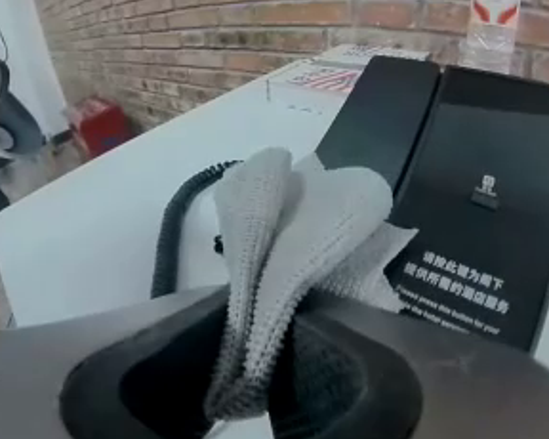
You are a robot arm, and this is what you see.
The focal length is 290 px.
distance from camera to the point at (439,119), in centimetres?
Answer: 13.2 cm.
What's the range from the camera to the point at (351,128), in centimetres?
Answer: 14.9 cm.
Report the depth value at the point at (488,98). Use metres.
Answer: 0.125 m.
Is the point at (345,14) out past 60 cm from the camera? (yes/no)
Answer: No.
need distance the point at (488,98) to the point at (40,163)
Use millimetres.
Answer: 2600 mm.
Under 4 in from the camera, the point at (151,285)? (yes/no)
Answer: No.
